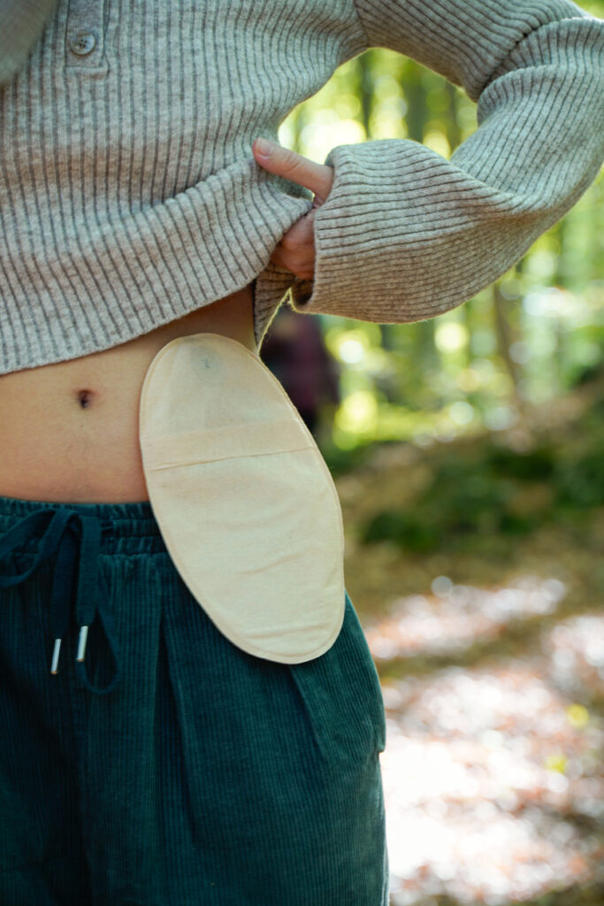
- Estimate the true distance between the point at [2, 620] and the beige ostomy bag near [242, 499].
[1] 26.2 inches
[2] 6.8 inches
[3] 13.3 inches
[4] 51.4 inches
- [2]
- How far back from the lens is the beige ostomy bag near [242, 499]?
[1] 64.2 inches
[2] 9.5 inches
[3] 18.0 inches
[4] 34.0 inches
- [4]
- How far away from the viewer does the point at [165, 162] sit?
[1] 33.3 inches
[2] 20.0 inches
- [1]
